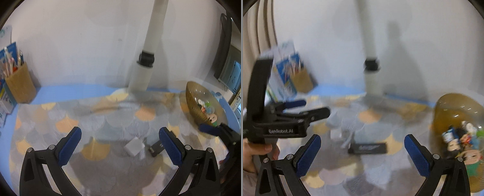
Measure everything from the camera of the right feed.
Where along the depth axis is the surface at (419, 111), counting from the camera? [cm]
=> 25.0
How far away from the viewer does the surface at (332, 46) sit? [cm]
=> 28.8
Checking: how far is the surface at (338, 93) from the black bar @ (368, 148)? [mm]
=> 248
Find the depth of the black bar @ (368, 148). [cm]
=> 18.9
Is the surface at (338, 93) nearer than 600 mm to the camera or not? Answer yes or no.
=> Yes.
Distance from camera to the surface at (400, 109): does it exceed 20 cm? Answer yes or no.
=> Yes.
